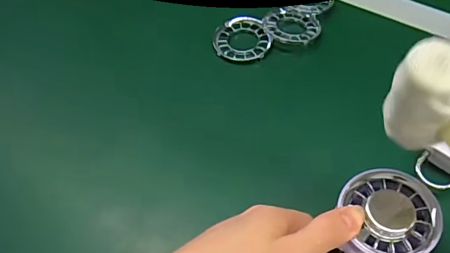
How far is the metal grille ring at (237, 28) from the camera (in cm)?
42.6
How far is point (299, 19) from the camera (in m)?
0.433
